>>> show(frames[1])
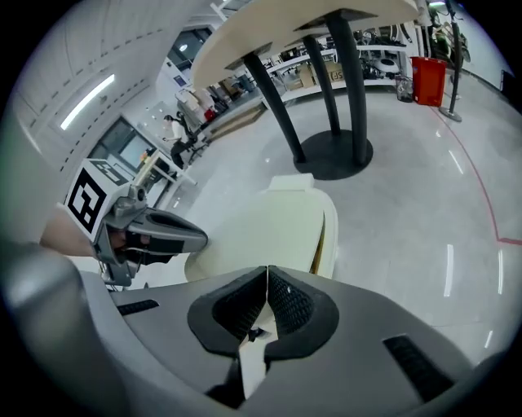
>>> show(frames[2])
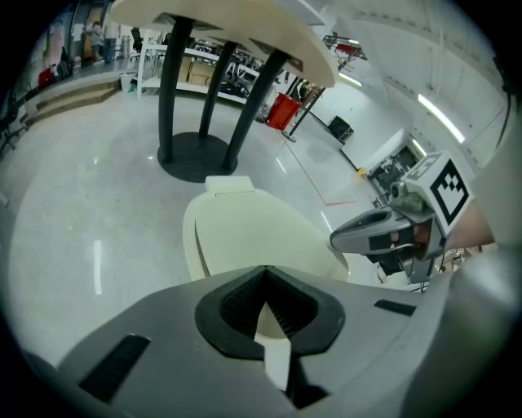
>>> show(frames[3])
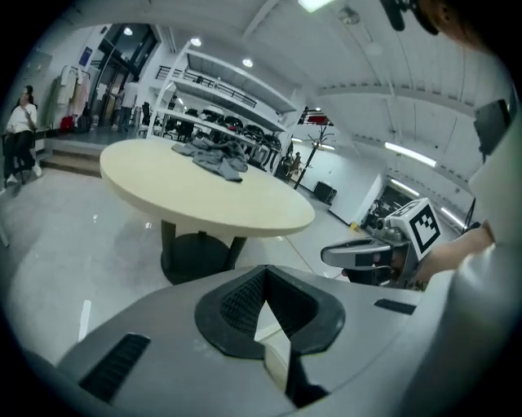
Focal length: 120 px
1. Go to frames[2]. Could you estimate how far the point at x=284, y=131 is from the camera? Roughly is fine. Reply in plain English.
The depth of the point at x=284, y=131 is 1.8 metres.
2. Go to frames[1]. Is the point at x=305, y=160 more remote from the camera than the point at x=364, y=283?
Yes.
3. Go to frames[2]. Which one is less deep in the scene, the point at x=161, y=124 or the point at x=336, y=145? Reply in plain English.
When the point at x=161, y=124 and the point at x=336, y=145 are compared by distance to the camera, the closer is the point at x=161, y=124.
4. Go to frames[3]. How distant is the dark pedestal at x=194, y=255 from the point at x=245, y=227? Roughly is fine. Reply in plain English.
The dark pedestal at x=194, y=255 lies at a distance from the point at x=245, y=227 of about 0.9 metres.
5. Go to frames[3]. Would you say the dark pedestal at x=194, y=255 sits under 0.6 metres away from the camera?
No.
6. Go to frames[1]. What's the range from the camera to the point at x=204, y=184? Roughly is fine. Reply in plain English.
The range from the camera to the point at x=204, y=184 is 1.6 metres.
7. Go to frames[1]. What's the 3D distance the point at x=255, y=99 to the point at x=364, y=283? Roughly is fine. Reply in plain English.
The vector from the point at x=255, y=99 to the point at x=364, y=283 has a length of 3.1 metres.
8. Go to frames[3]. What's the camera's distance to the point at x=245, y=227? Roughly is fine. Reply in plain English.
Measured from the camera, the point at x=245, y=227 is 0.2 metres away.
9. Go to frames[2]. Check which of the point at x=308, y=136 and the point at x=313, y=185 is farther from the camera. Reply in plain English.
Of the point at x=308, y=136 and the point at x=313, y=185, the one with the larger depth is the point at x=308, y=136.
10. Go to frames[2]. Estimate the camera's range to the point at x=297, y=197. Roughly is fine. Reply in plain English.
The camera sees the point at x=297, y=197 at a depth of 1.1 metres.
